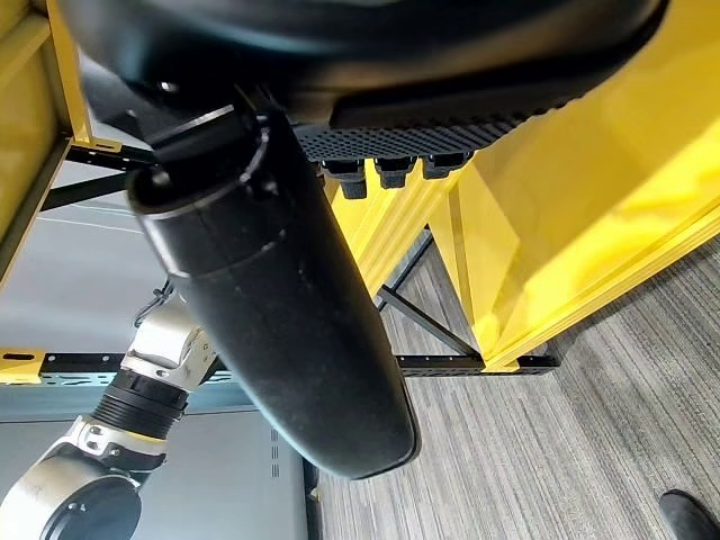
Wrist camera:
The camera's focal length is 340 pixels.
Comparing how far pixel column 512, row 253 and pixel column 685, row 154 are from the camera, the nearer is pixel column 685, row 154.
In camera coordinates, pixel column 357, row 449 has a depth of 8 cm.
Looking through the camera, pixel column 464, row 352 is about 68 cm away.
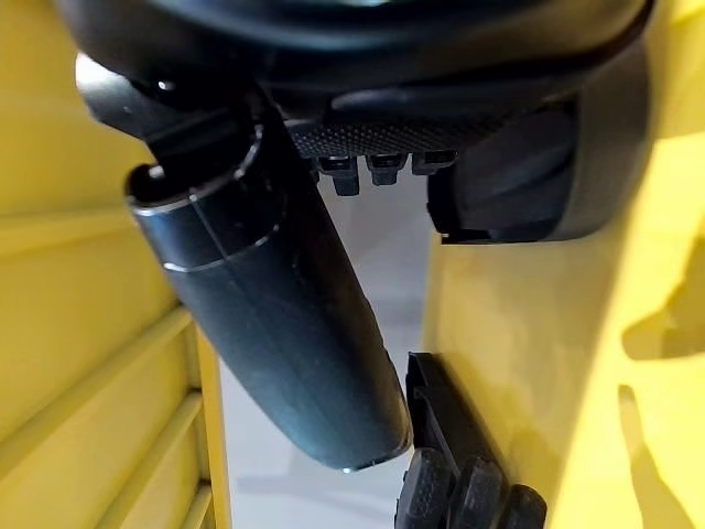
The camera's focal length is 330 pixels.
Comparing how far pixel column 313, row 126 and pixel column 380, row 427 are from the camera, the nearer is pixel column 313, row 126.
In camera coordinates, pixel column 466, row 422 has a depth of 38 cm.
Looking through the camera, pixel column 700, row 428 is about 16 cm away.
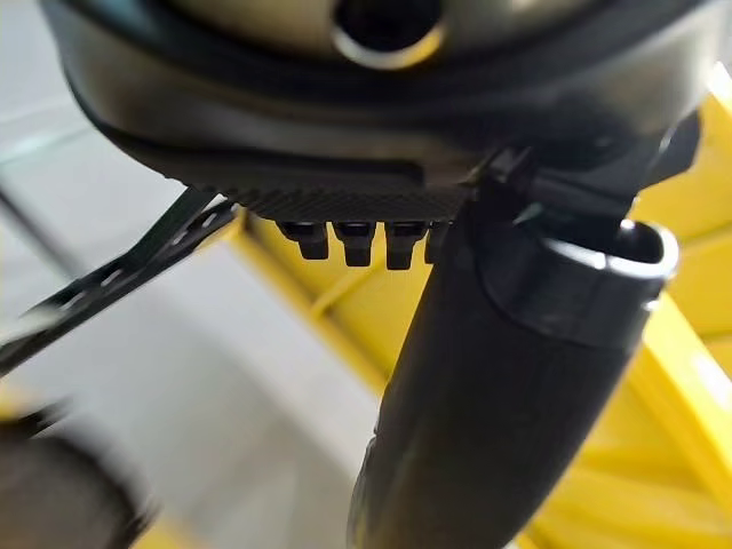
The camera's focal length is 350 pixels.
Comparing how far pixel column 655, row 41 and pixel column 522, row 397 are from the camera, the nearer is pixel column 655, row 41.
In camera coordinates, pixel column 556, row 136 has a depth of 5 cm.
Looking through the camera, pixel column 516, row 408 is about 7 cm away.
